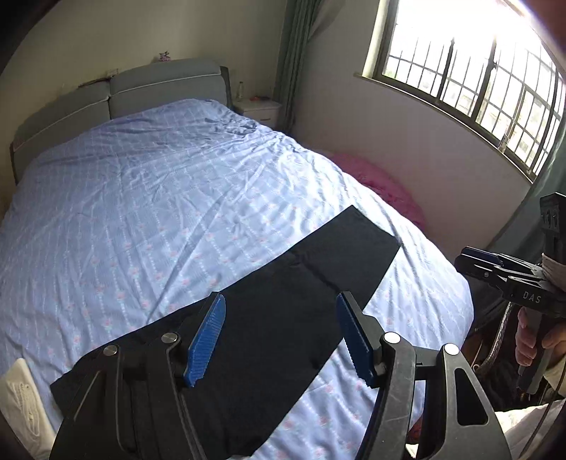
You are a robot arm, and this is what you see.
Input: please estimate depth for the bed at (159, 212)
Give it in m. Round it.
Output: 0.52
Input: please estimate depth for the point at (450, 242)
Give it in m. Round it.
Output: 1.17
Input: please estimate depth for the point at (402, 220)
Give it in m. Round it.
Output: 0.64
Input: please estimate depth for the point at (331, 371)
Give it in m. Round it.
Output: 0.33
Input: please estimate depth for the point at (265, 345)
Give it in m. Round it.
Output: 0.34
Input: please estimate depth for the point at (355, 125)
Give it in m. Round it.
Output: 1.41
